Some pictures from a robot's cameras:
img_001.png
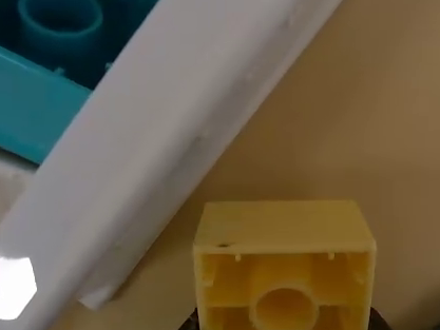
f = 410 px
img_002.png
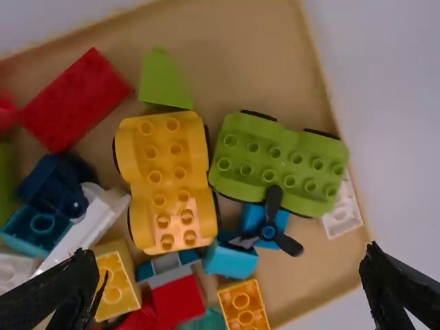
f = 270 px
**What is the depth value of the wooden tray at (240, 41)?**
approx. 7.5 inches

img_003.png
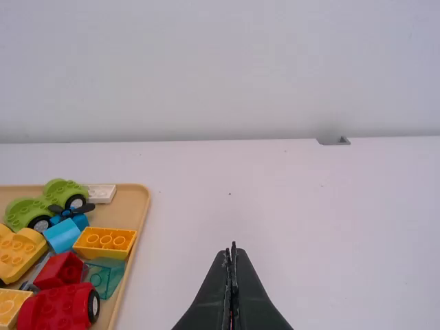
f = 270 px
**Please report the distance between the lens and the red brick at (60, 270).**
approx. 10.4 inches

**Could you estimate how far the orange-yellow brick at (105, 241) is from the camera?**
approx. 12.1 inches

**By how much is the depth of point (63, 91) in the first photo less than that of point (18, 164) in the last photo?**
15.8 inches

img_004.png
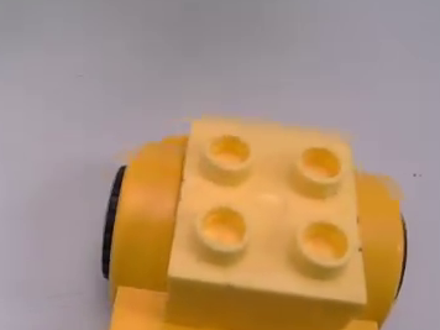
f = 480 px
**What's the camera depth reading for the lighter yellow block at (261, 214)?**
approx. 3.3 inches

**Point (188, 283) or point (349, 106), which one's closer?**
point (188, 283)

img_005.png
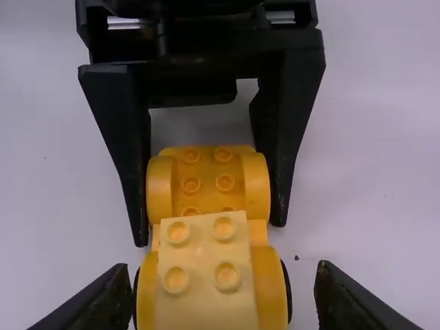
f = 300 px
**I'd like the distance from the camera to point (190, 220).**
approx. 4.5 inches

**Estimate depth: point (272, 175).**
approx. 5.5 inches

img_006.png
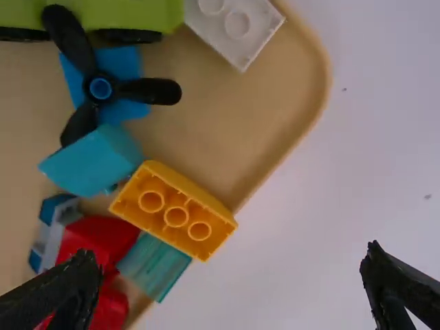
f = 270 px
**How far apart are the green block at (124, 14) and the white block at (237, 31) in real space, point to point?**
approx. 2.1 inches

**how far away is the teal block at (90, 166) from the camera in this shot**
approx. 4.9 inches

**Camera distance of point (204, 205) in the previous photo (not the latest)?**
approx. 5.3 inches

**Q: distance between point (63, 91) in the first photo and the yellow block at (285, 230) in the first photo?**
approx. 1.9 inches

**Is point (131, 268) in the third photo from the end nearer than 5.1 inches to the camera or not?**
yes

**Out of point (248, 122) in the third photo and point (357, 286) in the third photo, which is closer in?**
point (357, 286) in the third photo

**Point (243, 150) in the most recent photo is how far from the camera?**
approx. 6.4 inches

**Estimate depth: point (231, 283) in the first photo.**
approx. 3.1 inches

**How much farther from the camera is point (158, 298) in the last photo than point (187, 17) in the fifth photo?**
2.0 inches

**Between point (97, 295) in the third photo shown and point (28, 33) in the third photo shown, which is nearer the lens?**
point (97, 295) in the third photo shown

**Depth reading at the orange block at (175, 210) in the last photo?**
approx. 6.0 inches

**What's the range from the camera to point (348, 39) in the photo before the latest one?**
approx. 9.1 inches

